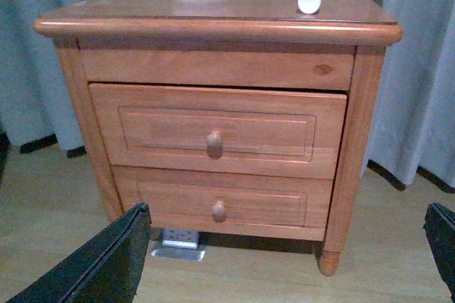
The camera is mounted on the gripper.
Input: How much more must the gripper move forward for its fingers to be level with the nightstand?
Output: Looks like 35.5 centimeters.
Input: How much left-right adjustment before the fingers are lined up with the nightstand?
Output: 13.2 centimeters right or so.
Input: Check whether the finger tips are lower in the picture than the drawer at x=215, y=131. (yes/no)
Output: Yes.
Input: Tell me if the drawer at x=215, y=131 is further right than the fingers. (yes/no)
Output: No
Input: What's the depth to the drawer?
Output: The camera is 50.9 centimeters from the drawer.
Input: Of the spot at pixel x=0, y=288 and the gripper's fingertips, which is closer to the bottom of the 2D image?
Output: The spot at pixel x=0, y=288 is closer to the bottom edge than the gripper's fingertips.
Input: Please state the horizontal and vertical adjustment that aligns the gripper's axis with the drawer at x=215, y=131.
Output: Move 7.4 centimeters left and 17.4 centimeters down.
